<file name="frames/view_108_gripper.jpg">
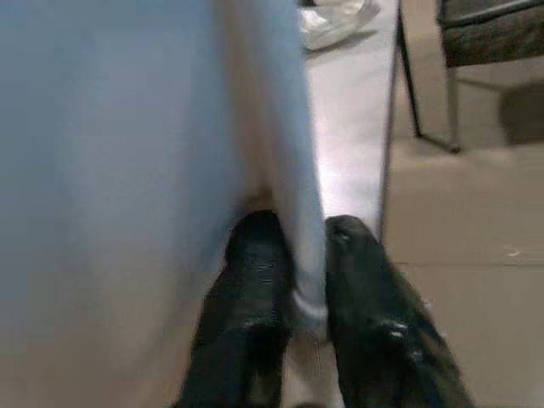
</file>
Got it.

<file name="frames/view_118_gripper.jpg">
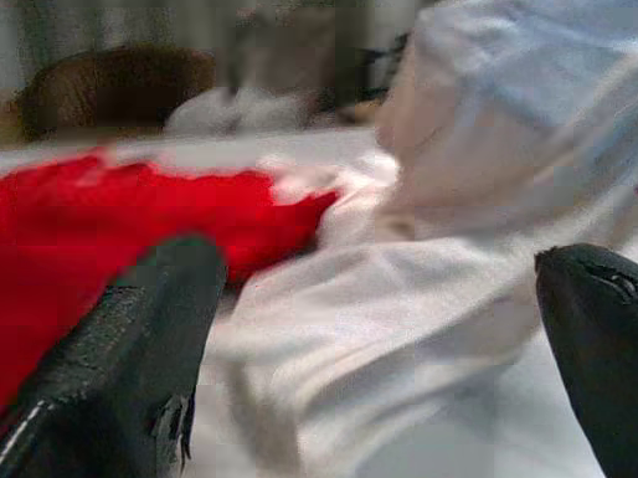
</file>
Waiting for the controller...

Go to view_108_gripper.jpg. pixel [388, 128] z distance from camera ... 278 mm.
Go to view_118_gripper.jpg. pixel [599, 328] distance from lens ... 76 mm.
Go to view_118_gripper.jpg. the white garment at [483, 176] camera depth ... 249 mm.
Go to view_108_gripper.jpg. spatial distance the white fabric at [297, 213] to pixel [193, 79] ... 37 mm.
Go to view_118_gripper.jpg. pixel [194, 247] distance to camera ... 90 mm.
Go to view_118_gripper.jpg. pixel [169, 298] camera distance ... 73 mm.
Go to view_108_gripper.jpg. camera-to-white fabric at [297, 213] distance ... 69 mm.
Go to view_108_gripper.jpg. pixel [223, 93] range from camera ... 75 mm.
